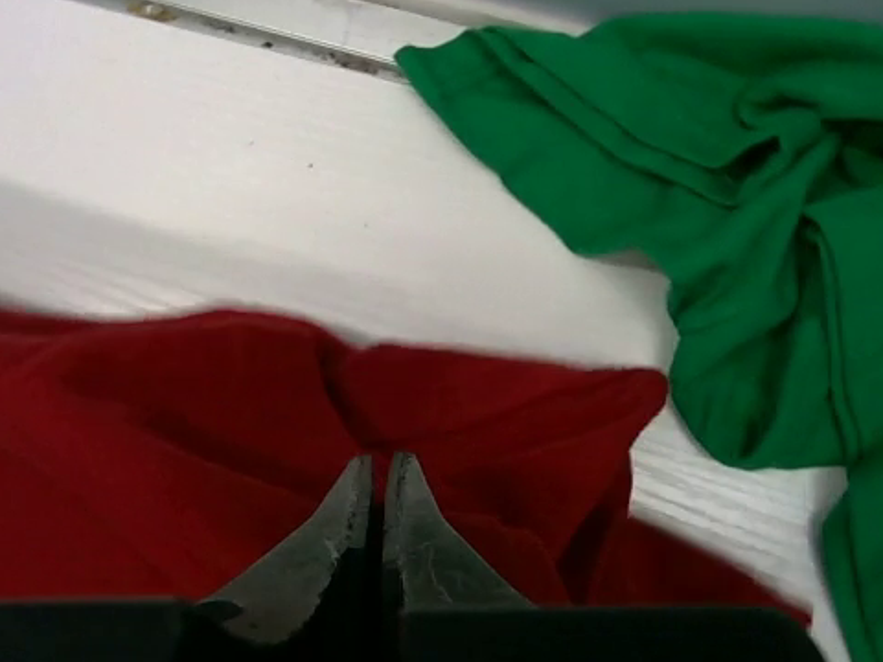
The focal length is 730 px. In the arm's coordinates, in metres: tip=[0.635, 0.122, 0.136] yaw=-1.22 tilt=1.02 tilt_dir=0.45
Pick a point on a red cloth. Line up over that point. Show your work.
Red cloth: at (13, 455)
Going straight down, the gripper lands at: (444, 473)
Offset right in the picture ~ -0.150 m
Offset up in the picture ~ 0.008 m
Picture right, in the arm's axes = (cos(yaw), sin(yaw)) = (cos(-1.22), sin(-1.22)) = (0.344, -0.939)
Picture up, in the arm's axes = (-sin(yaw), cos(yaw)) = (0.939, 0.344)
Move = offset right * picture right + offset up * picture up = -0.150 * (0.344, -0.939) + 0.008 * (0.939, 0.344) = (-0.044, 0.144) m
Goal = tip + move = (0.635, 0.122) + (-0.044, 0.144) = (0.591, 0.266) m
Length of the move = sqrt((-0.044)**2 + 0.144**2) = 0.151 m
Lined up before moving (within 0.02 m)? 0.151 >= 0.02, so no
